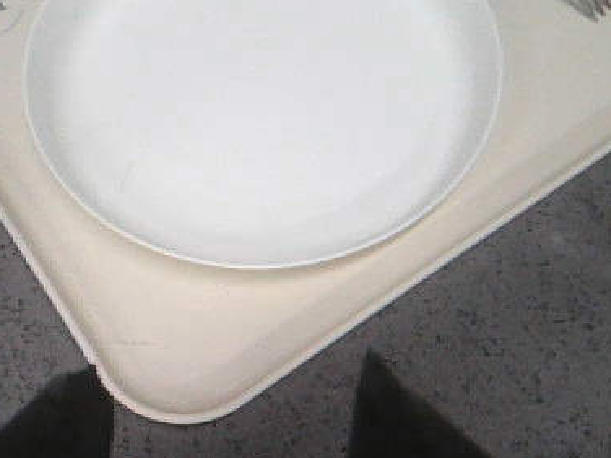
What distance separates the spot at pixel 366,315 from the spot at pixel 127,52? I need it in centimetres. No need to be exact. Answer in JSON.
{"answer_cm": 15}
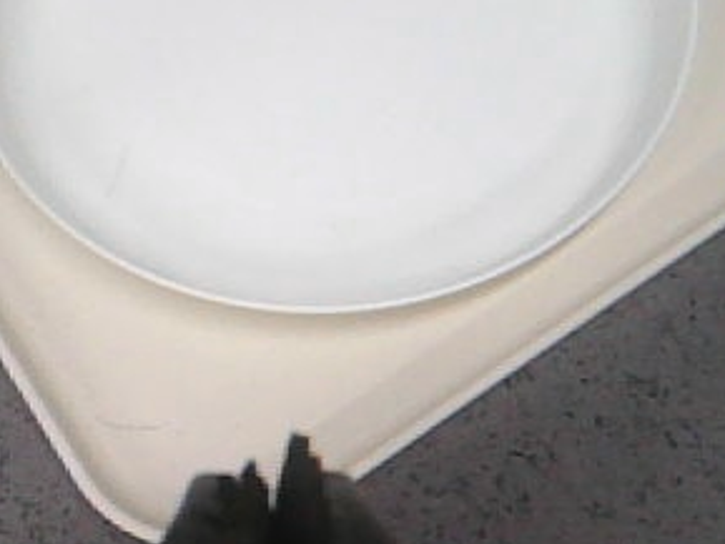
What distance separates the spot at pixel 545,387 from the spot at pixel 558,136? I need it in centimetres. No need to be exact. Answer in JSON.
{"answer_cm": 7}
